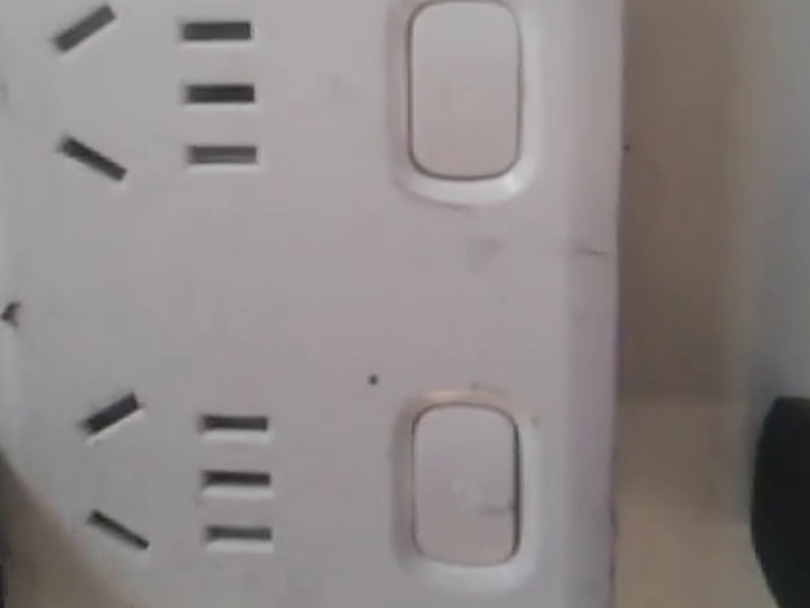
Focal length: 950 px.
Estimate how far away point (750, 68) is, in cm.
12.3
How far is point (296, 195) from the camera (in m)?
0.094
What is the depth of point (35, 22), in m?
0.094
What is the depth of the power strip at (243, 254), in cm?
9.6
